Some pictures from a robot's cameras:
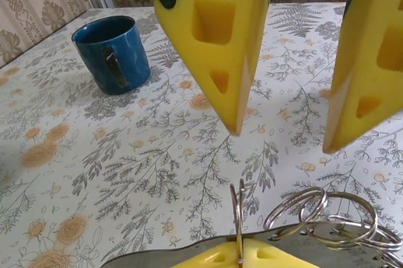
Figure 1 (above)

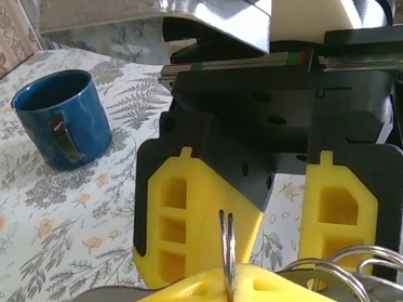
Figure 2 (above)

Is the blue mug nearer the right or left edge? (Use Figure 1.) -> left
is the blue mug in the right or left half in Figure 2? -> left
